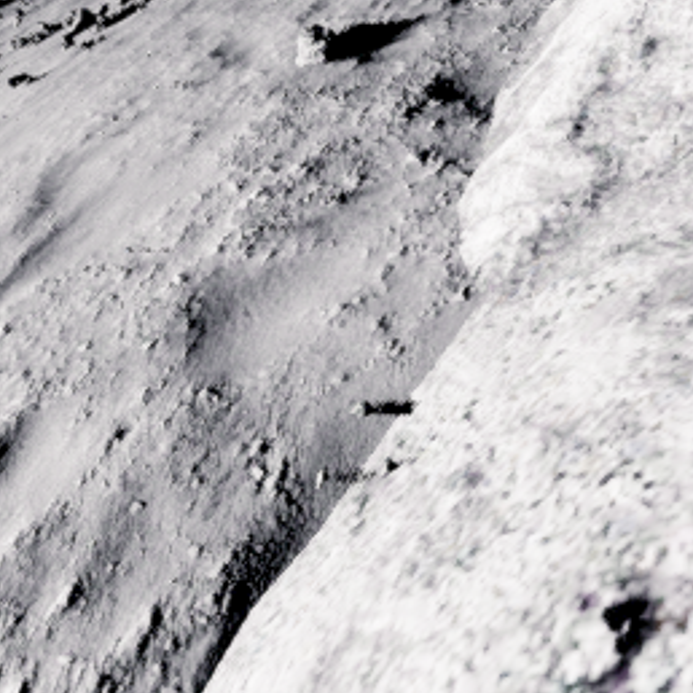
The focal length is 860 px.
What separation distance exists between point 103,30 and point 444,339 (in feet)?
42.5

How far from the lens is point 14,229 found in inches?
271

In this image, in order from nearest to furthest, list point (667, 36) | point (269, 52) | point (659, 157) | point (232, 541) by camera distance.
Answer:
point (232, 541) → point (659, 157) → point (667, 36) → point (269, 52)

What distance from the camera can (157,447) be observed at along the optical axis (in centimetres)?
360

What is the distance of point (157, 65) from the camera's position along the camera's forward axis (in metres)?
9.37

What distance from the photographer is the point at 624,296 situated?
264 centimetres

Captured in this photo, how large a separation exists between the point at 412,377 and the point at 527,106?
1.73 m

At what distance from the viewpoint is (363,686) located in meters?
2.05

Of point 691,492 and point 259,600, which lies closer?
point 691,492

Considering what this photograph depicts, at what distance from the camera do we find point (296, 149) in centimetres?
543

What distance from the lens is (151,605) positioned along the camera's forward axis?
9.72 feet

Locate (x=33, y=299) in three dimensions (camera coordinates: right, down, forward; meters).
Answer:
(-1.91, -0.33, 5.54)

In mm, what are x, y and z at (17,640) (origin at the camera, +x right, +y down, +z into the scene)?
(-1079, 954, 3149)

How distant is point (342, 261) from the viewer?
159 inches

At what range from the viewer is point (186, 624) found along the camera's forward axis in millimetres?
2831

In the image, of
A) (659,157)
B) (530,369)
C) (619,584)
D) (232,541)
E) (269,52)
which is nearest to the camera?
(619,584)

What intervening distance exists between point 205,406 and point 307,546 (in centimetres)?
102

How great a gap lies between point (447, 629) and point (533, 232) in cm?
186

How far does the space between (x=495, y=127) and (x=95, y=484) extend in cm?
258

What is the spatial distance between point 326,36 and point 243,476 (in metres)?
4.56

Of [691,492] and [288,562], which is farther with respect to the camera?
[288,562]

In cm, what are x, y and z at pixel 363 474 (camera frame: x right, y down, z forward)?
(7, 40, 292)

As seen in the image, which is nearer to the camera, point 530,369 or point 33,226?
point 530,369
